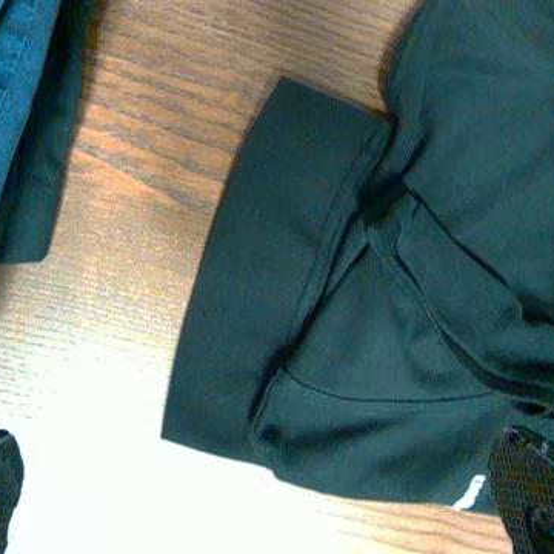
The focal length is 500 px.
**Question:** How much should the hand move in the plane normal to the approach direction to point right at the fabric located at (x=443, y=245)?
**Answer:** right 11 centimetres and down 4 centimetres

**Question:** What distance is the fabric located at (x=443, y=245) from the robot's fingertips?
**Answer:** roughly 23 centimetres

